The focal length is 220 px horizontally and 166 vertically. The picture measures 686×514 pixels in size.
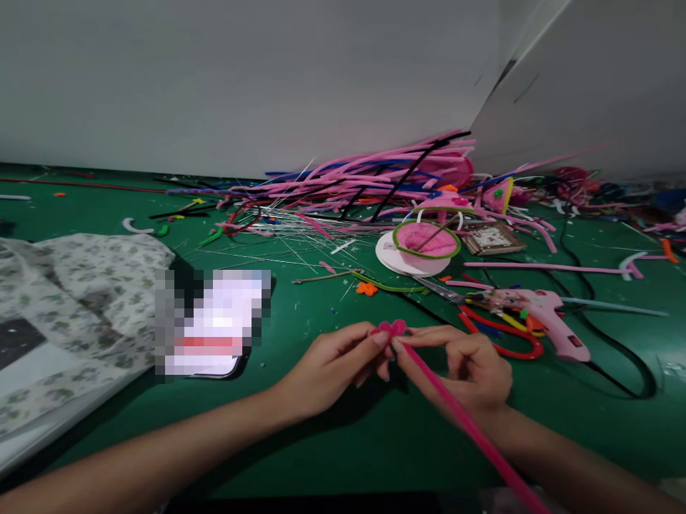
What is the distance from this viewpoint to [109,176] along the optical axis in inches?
19.18

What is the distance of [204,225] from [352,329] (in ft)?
1.165

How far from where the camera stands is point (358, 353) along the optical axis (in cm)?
18.4

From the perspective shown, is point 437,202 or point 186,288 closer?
point 186,288

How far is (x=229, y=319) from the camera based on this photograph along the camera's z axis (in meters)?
0.342

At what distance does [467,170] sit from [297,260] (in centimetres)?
38.9

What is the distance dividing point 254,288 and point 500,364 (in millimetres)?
339

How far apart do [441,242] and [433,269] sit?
57 millimetres

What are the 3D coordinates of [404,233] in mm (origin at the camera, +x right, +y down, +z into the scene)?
(97, -48, 346)

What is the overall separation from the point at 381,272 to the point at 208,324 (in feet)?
0.880

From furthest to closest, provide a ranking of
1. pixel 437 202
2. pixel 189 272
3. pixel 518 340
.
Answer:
1. pixel 437 202
2. pixel 189 272
3. pixel 518 340

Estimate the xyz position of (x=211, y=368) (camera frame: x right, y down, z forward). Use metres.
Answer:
(-0.135, 0.152, 0.231)

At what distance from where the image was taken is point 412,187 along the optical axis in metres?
0.500

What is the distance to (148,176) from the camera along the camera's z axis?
0.495 m

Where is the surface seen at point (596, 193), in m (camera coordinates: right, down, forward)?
(0.662, -0.219, 0.559)

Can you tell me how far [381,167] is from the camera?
435 millimetres

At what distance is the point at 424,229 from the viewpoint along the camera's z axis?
1.158ft

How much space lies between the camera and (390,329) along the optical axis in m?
0.206

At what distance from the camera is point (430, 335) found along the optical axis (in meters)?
0.190

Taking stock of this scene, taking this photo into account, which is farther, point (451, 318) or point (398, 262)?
point (398, 262)

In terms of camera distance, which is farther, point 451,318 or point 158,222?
point 158,222

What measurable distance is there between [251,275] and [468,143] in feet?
1.603

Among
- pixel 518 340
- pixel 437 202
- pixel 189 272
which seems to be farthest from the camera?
pixel 437 202
